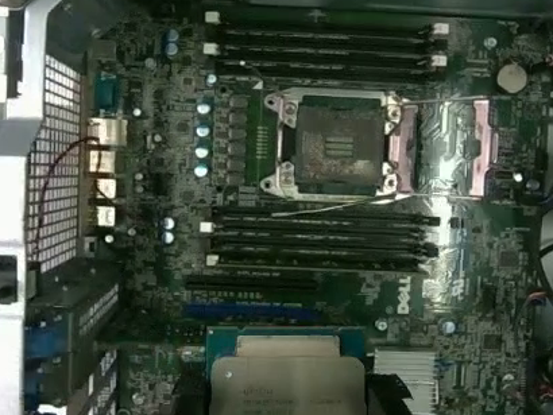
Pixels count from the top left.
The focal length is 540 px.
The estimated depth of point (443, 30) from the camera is 34.3cm.
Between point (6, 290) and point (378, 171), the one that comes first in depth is point (6, 290).
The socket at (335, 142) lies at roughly 36.0cm from the camera.
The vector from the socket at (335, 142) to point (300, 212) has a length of 5.3cm.
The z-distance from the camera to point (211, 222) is 34.4cm.
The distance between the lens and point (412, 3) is 34.3cm.
